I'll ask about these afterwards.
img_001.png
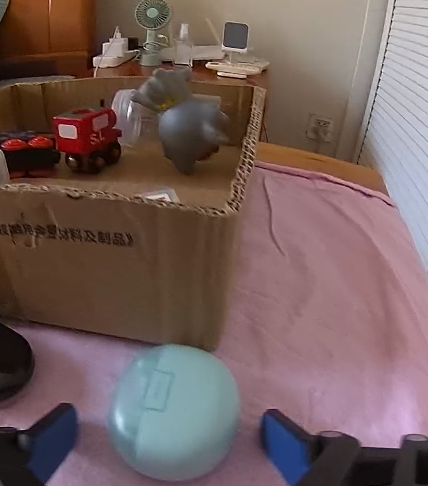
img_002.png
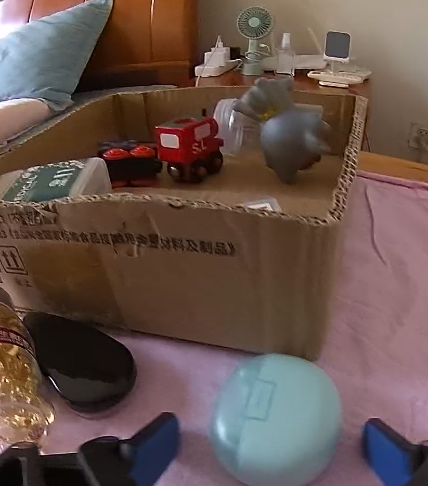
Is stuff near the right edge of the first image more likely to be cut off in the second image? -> Yes
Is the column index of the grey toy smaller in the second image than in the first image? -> No
